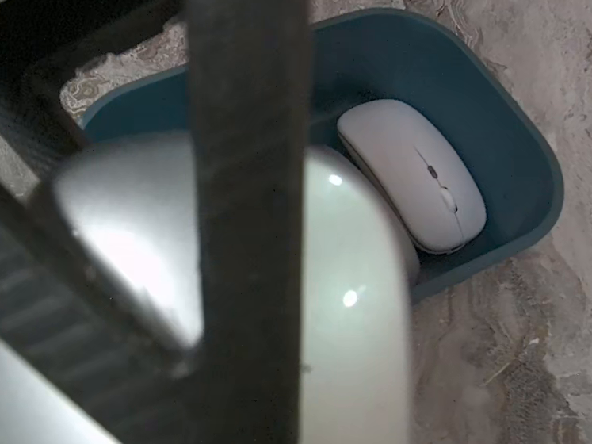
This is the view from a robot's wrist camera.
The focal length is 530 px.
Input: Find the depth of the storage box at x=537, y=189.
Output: 32.4 cm
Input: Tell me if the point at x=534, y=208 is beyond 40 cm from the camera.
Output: No
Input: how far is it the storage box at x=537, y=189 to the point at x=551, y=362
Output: 9.3 cm
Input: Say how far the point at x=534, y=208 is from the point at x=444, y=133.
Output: 8.3 cm
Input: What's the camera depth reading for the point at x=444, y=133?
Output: 37.8 cm
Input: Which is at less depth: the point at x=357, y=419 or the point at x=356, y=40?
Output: The point at x=357, y=419
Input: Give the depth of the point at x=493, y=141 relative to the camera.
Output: 35.0 cm
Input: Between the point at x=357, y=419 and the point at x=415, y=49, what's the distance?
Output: 33.3 cm
